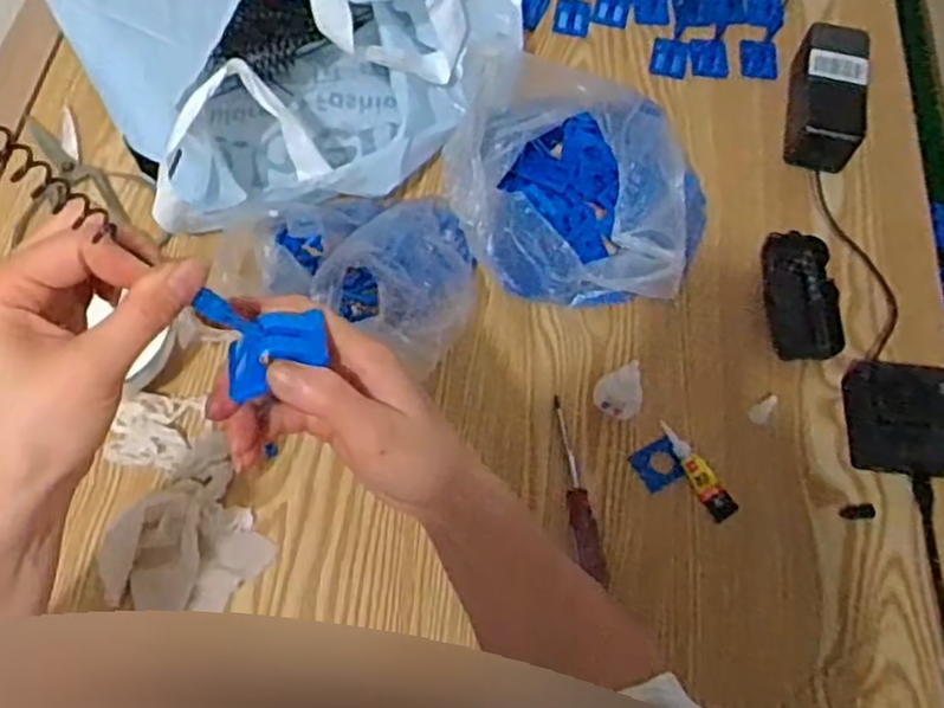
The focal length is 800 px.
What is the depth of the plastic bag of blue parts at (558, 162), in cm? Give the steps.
Endpoints: (444, 184), (700, 185)
Physical size ≈ 20.5 cm
Size in pixels = sqrt((700 - 444)^2 + (185 - 184)^2) = 256 px
Distance from the camera = focal length * physical size / size in pixels = 800 * 20.5 / 256 = 64.1 cm
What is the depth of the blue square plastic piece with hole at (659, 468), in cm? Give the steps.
Endpoints: (632, 470), (673, 445)
Physical size ≈ 3.6 cm
Size in pixels = sqrt((673 - 632)^2 + (470 - 445)^2) = 48 px
Distance from the camera = focal length * physical size / size in pixels = 800 * 3.6 / 48 = 60.0 cm
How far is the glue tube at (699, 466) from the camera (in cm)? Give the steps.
Endpoints: (660, 422), (730, 517)
Physical size ≈ 8.8 cm
Size in pixels = sqrt((730 - 660)^2 + (517 - 422)^2) = 118 px
Distance from the camera = focal length * physical size / size in pixels = 800 * 8.8 / 118 = 59.7 cm
